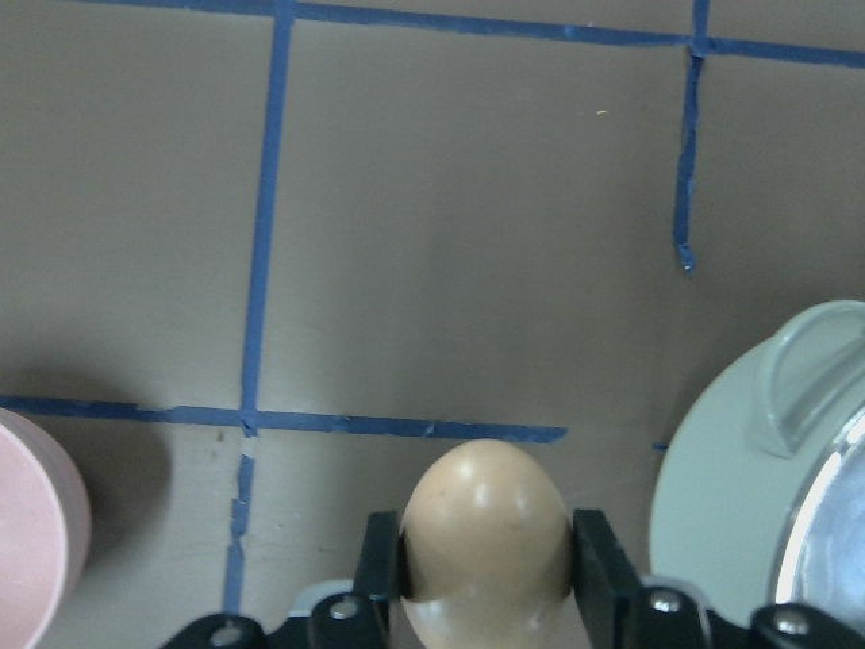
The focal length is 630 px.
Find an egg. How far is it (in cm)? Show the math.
Location: (484, 519)
Edges: (404, 544), (571, 544)
Span in pixels = 571 - 404 = 167 px
True span ~ 4.0 cm
Depth = focal length * true span / span in pixels = 630 * 4.0 / 167 = 15.1 cm
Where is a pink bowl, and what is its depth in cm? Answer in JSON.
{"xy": [29, 595], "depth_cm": 33.5}
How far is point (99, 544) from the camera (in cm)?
35.5
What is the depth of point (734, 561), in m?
0.27
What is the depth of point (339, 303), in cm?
36.4
